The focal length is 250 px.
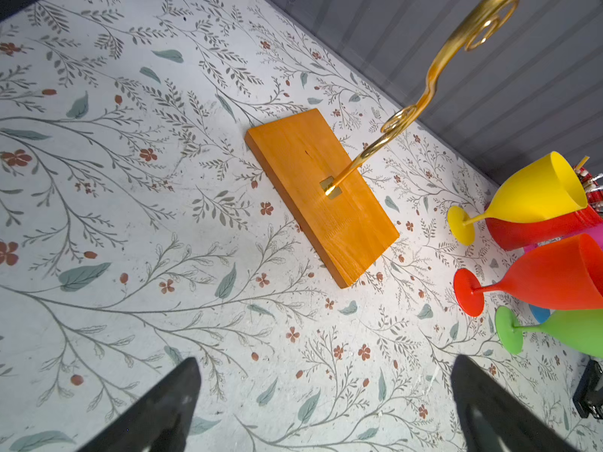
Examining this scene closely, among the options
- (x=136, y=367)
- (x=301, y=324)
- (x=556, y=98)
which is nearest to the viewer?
(x=136, y=367)

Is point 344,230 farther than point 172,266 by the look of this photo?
Yes

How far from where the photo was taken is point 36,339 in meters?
0.202

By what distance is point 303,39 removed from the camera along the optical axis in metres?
0.441

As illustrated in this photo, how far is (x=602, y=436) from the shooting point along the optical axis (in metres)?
0.422

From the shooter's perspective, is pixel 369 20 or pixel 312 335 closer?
pixel 312 335

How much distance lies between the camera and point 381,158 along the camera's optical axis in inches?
16.58

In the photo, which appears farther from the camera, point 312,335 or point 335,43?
point 335,43

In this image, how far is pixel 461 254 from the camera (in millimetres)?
428

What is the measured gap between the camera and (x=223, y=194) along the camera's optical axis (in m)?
0.294

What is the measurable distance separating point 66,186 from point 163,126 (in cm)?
10.1

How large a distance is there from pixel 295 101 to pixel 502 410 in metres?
0.397

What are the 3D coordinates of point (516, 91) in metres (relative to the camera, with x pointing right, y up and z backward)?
(0.406, 0.237, -0.441)

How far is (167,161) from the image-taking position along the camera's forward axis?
281 mm

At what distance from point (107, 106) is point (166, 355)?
235mm

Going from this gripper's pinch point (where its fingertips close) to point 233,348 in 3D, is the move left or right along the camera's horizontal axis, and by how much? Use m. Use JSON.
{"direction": "left", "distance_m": 0.071}

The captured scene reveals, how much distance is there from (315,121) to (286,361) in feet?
0.950

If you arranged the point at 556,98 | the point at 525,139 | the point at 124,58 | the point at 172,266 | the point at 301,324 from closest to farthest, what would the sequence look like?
the point at 172,266, the point at 301,324, the point at 124,58, the point at 556,98, the point at 525,139

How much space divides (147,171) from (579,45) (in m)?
0.637

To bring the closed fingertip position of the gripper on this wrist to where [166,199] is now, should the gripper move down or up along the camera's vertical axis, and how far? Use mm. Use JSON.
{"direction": "up", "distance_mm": 75}

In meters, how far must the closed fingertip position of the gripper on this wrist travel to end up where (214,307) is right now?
0.184

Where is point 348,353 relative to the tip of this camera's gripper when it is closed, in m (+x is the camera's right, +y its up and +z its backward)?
(0.047, -0.086, -0.195)

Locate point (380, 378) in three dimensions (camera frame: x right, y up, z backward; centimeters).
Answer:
(9.5, -17.0, -29.3)

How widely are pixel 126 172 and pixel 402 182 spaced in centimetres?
38.0

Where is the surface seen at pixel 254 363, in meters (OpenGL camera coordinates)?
(-0.043, -0.124, -0.249)

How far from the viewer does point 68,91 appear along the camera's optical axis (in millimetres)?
266

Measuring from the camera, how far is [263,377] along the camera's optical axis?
24.7cm
